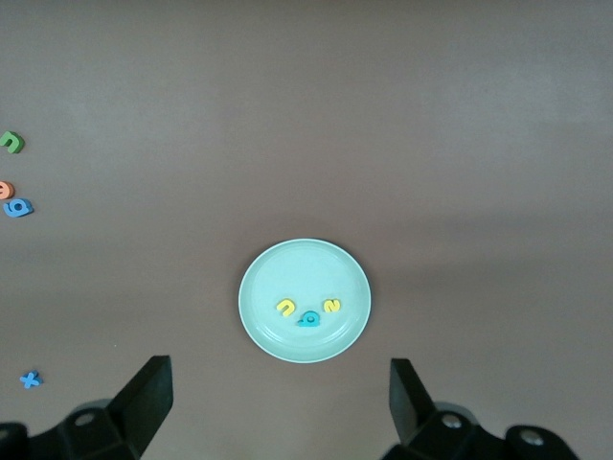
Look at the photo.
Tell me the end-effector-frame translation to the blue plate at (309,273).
Right: 1.6 cm; down: 5.1 cm; forward: 40.2 cm.
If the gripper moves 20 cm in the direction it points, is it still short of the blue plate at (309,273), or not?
Yep.
